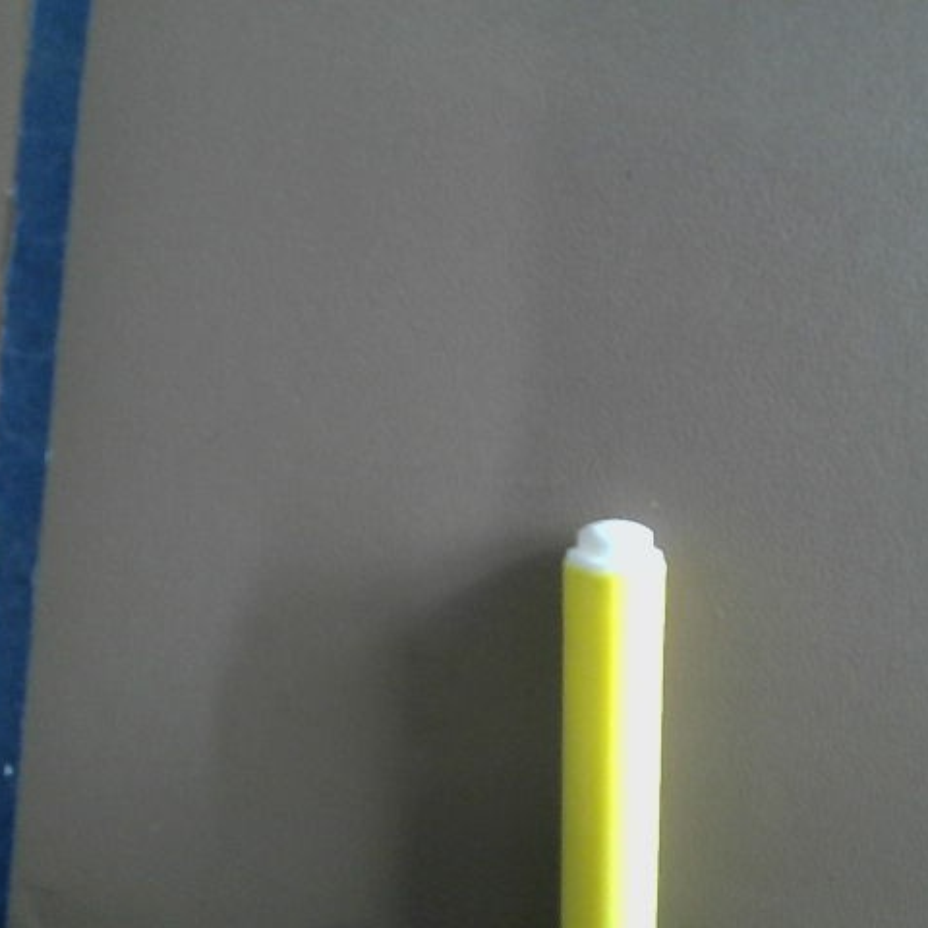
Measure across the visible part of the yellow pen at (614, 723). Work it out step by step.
True size ≈ 1.6 cm
Endpoints: (564, 723), (661, 724)
Apparent size = √((661 - 564)² + (724 - 723)²) = 97 px
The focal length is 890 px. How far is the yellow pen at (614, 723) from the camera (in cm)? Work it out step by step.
Distance from the camera = focal length · true size / apparent size = 890 · 1.6 / 97 = 14.7 cm
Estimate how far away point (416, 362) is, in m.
0.149
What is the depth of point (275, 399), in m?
0.150
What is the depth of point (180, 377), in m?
0.151
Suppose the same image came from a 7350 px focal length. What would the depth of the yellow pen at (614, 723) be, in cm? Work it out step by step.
Distance from the camera = focal length · true size / apparent size = 7350 · 1.6 / 97 = 121.2 cm
